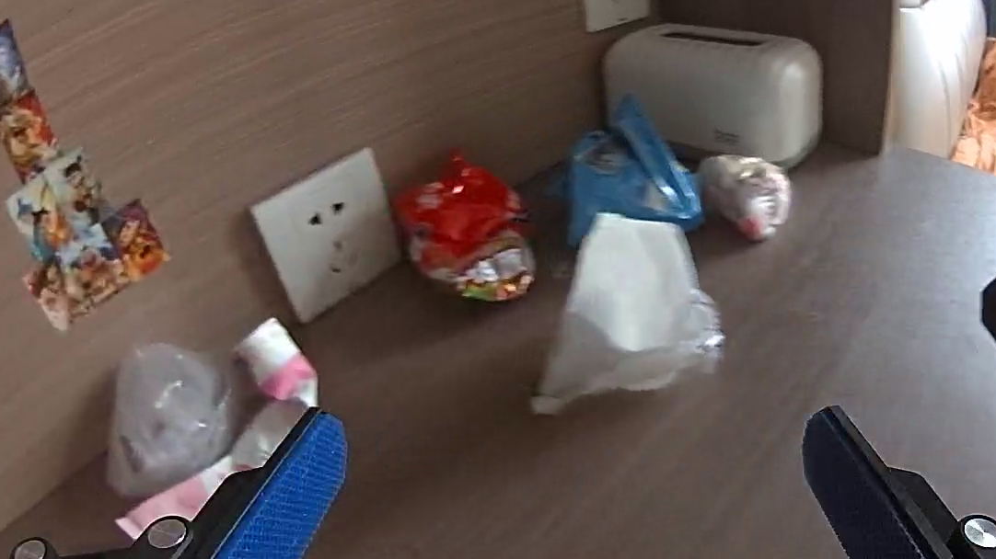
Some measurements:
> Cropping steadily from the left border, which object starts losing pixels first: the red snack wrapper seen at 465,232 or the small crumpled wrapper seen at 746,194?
The red snack wrapper
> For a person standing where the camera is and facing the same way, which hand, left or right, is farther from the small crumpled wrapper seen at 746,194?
Left
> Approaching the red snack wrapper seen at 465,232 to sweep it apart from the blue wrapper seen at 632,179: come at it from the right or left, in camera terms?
Right
